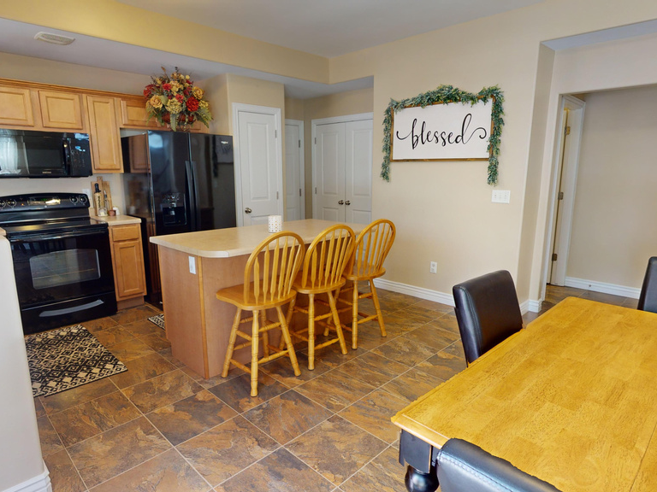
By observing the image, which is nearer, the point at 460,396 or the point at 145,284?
the point at 460,396

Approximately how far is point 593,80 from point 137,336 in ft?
14.5

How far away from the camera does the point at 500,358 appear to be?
132cm

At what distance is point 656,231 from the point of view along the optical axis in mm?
3963

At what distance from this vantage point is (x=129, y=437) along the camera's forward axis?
2057 millimetres

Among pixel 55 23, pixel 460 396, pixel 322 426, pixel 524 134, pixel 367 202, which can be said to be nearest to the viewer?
pixel 460 396

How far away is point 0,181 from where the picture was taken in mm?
3580

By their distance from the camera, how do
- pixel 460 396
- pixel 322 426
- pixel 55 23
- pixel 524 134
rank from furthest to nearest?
pixel 524 134 > pixel 55 23 > pixel 322 426 > pixel 460 396

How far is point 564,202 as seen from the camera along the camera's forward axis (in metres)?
4.42

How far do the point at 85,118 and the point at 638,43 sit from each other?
4743 mm

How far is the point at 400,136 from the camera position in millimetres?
4152

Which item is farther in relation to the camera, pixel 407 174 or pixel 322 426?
pixel 407 174

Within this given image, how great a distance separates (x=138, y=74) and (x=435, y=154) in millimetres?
3212

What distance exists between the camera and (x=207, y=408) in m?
2.30

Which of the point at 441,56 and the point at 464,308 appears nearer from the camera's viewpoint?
the point at 464,308

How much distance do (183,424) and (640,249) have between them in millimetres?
4566

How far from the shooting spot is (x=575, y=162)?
14.1 feet

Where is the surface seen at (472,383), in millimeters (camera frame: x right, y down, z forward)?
(422, 403, 1158)

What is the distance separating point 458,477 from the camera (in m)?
0.64

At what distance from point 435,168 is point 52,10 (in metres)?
3.30

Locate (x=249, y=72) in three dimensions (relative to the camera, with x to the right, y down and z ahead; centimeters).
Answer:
(-81, -180, 411)

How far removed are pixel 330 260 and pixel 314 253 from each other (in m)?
0.23

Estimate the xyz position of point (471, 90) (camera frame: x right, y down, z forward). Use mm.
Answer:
(1301, -1408, 3595)
